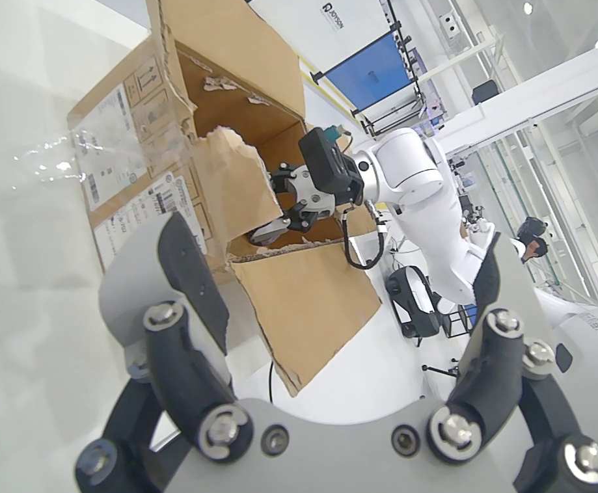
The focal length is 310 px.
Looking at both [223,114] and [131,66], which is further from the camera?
[223,114]

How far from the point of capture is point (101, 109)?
335mm

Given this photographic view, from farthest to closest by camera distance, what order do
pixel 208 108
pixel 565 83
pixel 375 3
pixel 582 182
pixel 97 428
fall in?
pixel 582 182, pixel 565 83, pixel 375 3, pixel 208 108, pixel 97 428

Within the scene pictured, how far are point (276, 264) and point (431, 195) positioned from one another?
0.27 meters

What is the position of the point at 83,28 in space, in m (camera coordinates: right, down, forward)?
(-0.299, -0.299, 0.426)

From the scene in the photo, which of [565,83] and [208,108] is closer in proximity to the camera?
[208,108]

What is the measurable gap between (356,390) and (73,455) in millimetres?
1874

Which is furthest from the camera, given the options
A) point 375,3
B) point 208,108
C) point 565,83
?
point 565,83

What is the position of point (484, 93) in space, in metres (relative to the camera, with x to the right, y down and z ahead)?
(3.292, -2.730, 4.937)

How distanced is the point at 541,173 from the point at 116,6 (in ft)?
22.81

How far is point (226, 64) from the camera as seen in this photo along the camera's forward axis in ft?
1.24

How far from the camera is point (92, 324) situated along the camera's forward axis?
32.9 centimetres

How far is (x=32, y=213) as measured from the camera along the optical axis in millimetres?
318

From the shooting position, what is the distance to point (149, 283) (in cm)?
9.2

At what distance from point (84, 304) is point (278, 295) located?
0.19 m

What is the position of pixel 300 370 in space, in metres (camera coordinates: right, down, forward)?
(0.002, 0.104, 0.270)

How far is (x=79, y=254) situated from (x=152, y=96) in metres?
0.18

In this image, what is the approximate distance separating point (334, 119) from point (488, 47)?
3.97 meters

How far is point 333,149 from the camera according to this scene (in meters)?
0.33

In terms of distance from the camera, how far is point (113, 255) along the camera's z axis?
1.117 feet

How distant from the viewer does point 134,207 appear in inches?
12.55

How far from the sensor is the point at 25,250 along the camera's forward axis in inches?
12.01

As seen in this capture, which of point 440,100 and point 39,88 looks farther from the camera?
point 440,100
